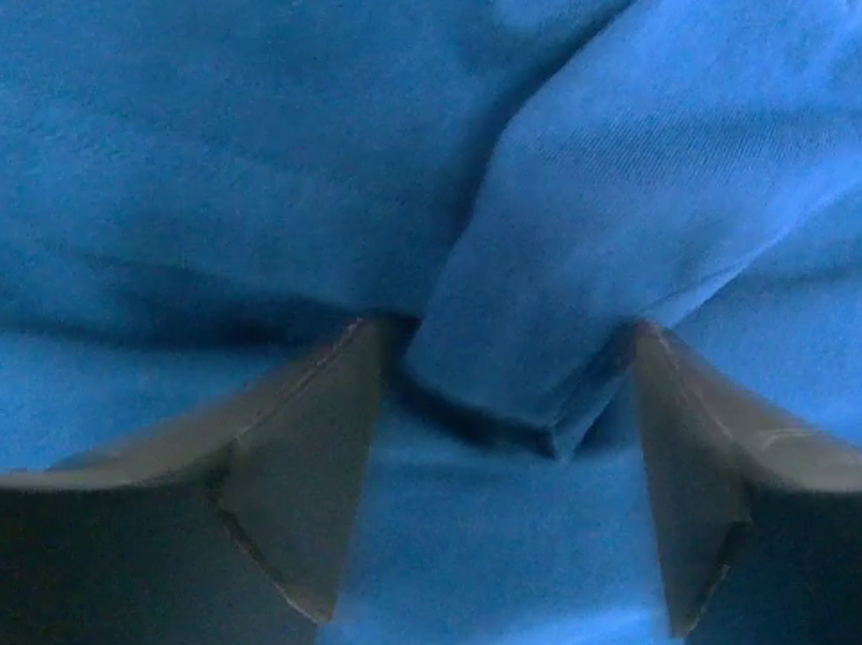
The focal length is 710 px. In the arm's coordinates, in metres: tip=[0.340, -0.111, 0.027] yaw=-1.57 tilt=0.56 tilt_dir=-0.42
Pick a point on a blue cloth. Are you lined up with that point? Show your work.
Blue cloth: at (529, 88)
Where the gripper would land: (504, 336)
Gap right in the image ≈ 0.005 m
Gap up in the image ≈ 0.052 m
Image right, in the arm's axes = (cos(yaw), sin(yaw)) = (cos(-1.57), sin(-1.57)) = (0.001, -1.000)
Image up, in the arm's axes = (-sin(yaw), cos(yaw)) = (1.000, 0.001)
Move = gap right * image right + gap up * image up = 0.005 * (0.001, -1.000) + 0.052 * (1.000, 0.001) = (0.052, -0.005) m
Target = tip + move = (0.340, -0.111) + (0.052, -0.005) = (0.392, -0.116) m
Distance to move = sqrt(0.052^2 + (-0.005)^2) = 0.052 m
Lined up (within 0.02 m)? 0.052 >= 0.02, so no
